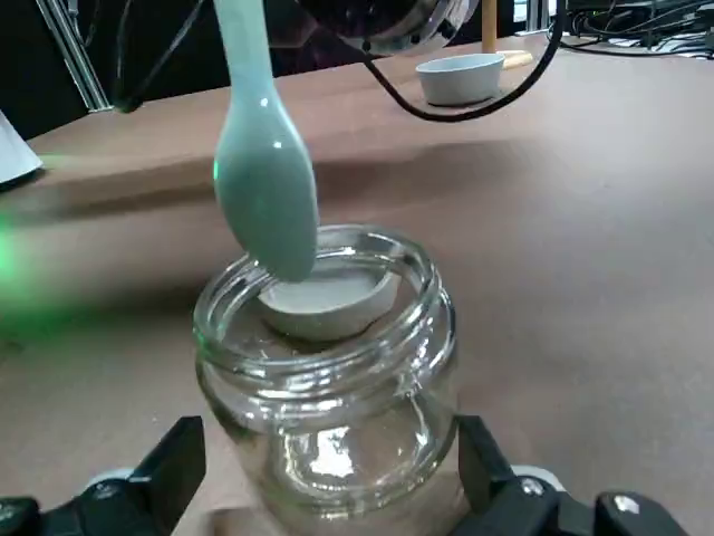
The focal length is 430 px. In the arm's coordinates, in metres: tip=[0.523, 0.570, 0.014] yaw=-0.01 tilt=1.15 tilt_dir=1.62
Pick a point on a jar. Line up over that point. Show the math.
Jar: at (335, 447)
Where the gripper would land: (341, 445)
Gap right in the picture ≈ 0.002 m
Gap up in the picture ≈ -0.018 m
Picture right, in the arm's axes = (cos(yaw), sin(yaw)) = (cos(-0.01), sin(-0.01)) = (1.000, -0.010)
Picture up, in the arm's axes = (-sin(yaw), cos(yaw)) = (0.010, 1.000)
Move = gap right · picture right + gap up · picture up = 0.002 · (1.000, -0.010) + (-0.018) · (0.010, 1.000) = (0.002, -0.018) m
Target = tip + move = (0.523, 0.570) + (0.002, -0.018) = (0.525, 0.552) m
Distance to move = √(0.002² + (-0.018)²) = 0.018 m
Lined up before moving (within 0.02 m)? 0.018 < 0.02, so yes
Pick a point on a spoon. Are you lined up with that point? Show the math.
Spoon: at (269, 166)
Where the gripper would land: (341, 445)
Gap right in the picture ≈ -0.008 m
Gap up in the picture ≈ 0.037 m
Picture right, in the arm's axes = (cos(yaw), sin(yaw)) = (cos(-0.01), sin(-0.01)) = (1.000, -0.010)
Picture up, in the arm's axes = (-sin(yaw), cos(yaw)) = (0.010, 1.000)
Move = gap right · picture right + gap up · picture up = -0.008 · (1.000, -0.010) + 0.037 · (0.010, 1.000) = (-0.008, 0.037) m
Target = tip + move = (0.523, 0.570) + (-0.008, 0.037) = (0.515, 0.607) m
Distance to move = √((-0.008)² + 0.037²) = 0.038 m
Lined up (within 0.02 m)? 0.038 ≥ 0.02, so no
